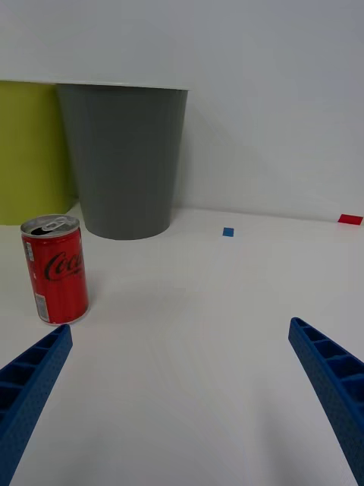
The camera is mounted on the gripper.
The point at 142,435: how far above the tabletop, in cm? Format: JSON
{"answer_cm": 0.0}
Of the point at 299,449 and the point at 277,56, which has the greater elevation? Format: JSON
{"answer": "point at 277,56"}
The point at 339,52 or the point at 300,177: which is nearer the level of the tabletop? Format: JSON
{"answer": "point at 300,177"}
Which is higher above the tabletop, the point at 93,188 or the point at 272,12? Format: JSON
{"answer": "point at 272,12"}
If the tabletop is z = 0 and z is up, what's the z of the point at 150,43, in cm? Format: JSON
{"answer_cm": 29.8}
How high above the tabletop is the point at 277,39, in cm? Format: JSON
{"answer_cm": 31.2}
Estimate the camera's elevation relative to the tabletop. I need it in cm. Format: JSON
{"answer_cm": 21.9}
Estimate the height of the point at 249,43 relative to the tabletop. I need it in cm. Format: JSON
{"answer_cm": 30.4}
